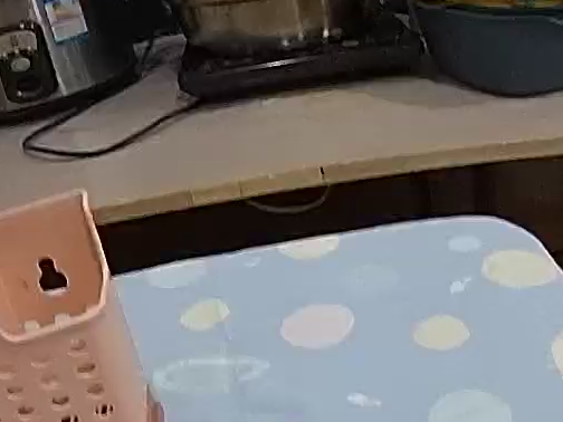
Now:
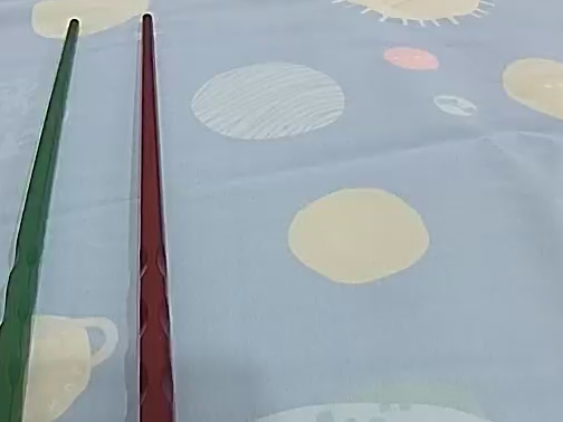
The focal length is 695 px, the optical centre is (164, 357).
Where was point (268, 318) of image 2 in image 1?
out of view
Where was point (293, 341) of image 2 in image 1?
out of view
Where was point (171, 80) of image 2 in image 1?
out of view
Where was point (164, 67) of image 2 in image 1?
out of view
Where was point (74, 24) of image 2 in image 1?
out of view
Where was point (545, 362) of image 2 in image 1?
out of view
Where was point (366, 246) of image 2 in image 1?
out of view
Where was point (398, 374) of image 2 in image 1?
out of view
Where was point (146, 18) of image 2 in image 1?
out of view
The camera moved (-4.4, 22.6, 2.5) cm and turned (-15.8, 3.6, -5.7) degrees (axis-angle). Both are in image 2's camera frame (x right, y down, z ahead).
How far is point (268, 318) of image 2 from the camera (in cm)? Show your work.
Same point in image 1: out of view, so can't triangulate
Depth: about 15.7 cm
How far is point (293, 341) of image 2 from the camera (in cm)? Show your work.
Same point in image 1: out of view, so can't triangulate
Depth: about 15.1 cm
